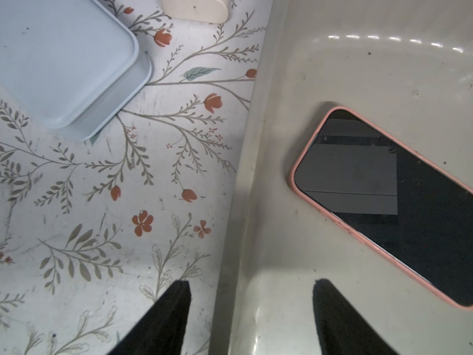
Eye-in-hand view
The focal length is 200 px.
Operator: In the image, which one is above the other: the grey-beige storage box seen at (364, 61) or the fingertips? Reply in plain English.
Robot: The grey-beige storage box seen at (364, 61) appears above the fingertips in the image.
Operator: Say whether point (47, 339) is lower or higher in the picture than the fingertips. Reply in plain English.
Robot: Point (47, 339) is lower in the picture.
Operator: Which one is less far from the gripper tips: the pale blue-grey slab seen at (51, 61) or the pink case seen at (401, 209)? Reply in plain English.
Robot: It's the pink case that's closer.
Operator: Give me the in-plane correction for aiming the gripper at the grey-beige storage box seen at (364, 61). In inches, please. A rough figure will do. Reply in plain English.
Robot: Slide 4 in right and 4 in up.
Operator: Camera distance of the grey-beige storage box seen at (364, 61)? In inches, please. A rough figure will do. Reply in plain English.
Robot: I'd say 6 in.
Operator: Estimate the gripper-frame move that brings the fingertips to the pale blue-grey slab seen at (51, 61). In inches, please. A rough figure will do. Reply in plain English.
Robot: Move 5 in left, 4 in up and 4 in forward.
